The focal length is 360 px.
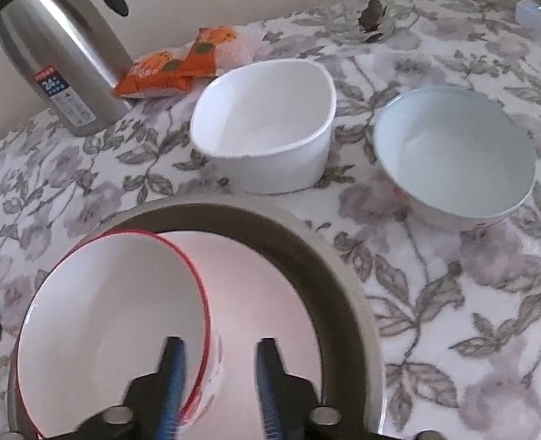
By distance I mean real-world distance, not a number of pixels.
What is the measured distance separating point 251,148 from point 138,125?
0.544ft

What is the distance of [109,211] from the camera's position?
0.330 meters

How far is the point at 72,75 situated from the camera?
34.7 centimetres

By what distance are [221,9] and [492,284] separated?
49.4 cm

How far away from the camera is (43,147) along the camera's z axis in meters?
0.450

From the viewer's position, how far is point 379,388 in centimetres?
14.2

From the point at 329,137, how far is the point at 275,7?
353mm

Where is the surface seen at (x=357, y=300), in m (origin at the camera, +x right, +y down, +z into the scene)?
(0.042, 0.038, 0.166)

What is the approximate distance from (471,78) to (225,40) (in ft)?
0.889

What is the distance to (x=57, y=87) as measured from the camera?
0.350 m

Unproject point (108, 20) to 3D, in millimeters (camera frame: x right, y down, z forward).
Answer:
(-232, -313, 446)

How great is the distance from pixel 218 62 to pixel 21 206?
30.9cm

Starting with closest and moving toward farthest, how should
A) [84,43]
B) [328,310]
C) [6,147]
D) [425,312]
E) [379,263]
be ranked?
1. [328,310]
2. [425,312]
3. [379,263]
4. [84,43]
5. [6,147]

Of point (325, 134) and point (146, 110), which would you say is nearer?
point (325, 134)

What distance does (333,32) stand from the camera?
382mm

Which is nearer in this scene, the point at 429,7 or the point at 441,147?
the point at 441,147

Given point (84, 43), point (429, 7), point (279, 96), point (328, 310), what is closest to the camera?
point (328, 310)

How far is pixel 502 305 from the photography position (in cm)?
19.5

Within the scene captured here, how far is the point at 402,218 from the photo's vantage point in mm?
248

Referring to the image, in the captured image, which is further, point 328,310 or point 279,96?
point 279,96

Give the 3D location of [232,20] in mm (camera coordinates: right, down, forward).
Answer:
(-47, -308, 487)

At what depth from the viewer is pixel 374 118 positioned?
0.303 metres

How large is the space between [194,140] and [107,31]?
251mm
